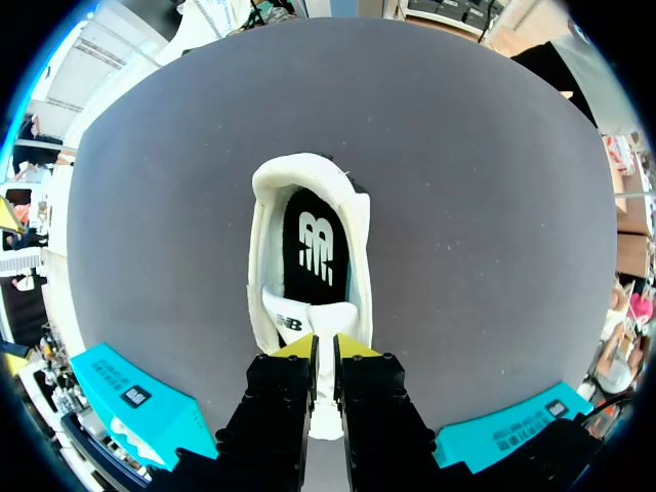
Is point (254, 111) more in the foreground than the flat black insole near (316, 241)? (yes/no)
No
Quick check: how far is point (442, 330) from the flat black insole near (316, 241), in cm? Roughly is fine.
18 cm
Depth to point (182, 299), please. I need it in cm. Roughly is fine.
24 cm
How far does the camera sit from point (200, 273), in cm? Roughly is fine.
24 cm
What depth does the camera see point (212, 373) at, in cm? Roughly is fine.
25 cm
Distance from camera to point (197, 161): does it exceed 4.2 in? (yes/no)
Yes
